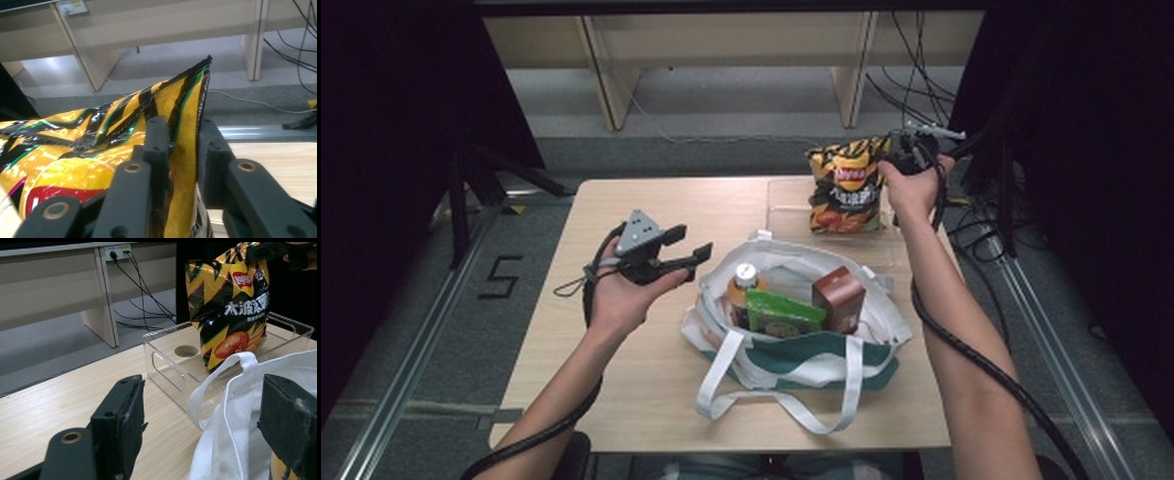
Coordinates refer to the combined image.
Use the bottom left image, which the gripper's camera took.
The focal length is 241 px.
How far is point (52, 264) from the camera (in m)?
1.288
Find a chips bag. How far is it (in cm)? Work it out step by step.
Position in the image: (230, 303)
Endpoints: (188, 312), (269, 301)
Apparent span = sqrt((269 - 188)**2 + (312 - 301)**2) = 82 px
Real span ~ 13.1 cm
Depth = focal length * real span / apparent span = 241 * 13.1 / 82 = 38.5 cm
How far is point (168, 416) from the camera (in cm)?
35.4
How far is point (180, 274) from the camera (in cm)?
140.1
